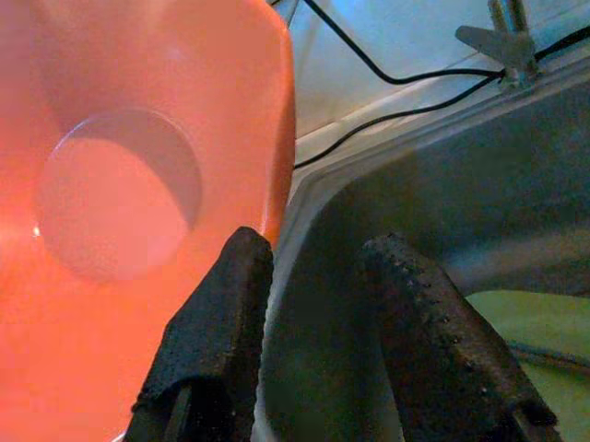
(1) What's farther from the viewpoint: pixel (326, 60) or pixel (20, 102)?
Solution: That's pixel (326, 60).
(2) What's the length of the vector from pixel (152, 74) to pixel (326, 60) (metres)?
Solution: About 0.323 m apart.
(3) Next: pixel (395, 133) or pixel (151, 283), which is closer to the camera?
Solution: That's pixel (151, 283).
